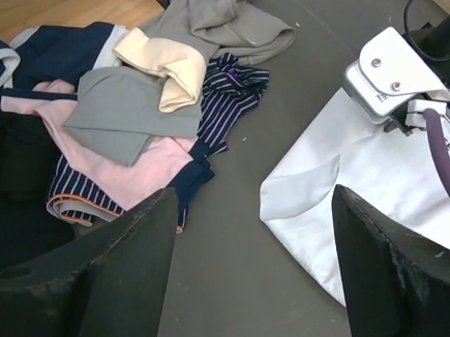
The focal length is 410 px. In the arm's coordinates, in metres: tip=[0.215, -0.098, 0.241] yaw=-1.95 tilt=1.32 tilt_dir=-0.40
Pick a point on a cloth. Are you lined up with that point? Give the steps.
Cloth: at (115, 119)
Spot straight below the gripper: (239, 279)
Error right in the image ≈ -0.115 m
Error up in the image ≈ 0.130 m
Image right, in the arm's axes = (cos(yaw), sin(yaw)) = (cos(-1.95), sin(-1.95)) = (-0.370, -0.929)
Image up, in the arm's axes = (-sin(yaw), cos(yaw)) = (0.929, -0.370)
Move = error right × image right + error up × image up = -0.115 × (-0.370, -0.929) + 0.130 × (0.929, -0.370) = (0.163, 0.059) m
Target = tip + move = (0.215, -0.098) + (0.163, 0.059) = (0.378, -0.039) m
Distance to move = √(0.163² + 0.059²) = 0.173 m
Lined up (within 0.02 m)? 0.173 ≥ 0.02, so no
